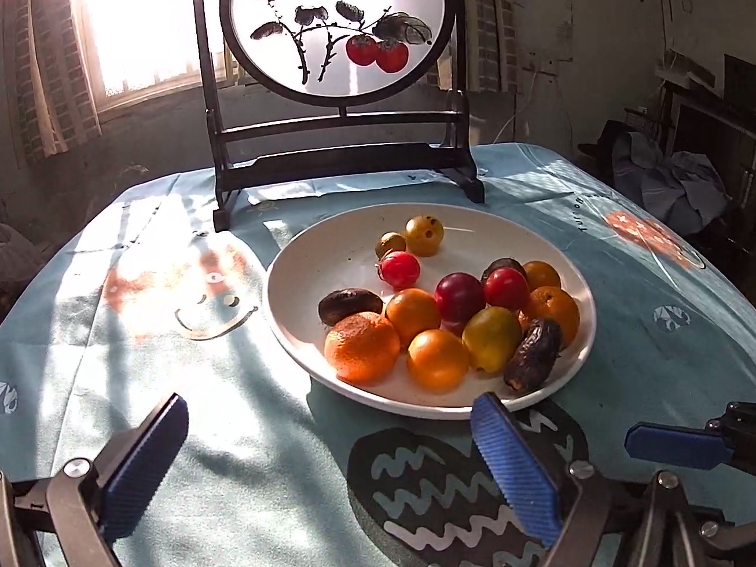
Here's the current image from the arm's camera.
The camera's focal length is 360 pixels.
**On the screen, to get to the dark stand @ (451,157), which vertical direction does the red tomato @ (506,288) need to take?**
up

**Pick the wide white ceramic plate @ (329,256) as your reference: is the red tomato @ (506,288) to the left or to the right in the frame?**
right

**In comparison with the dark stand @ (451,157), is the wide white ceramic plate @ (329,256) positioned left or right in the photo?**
left

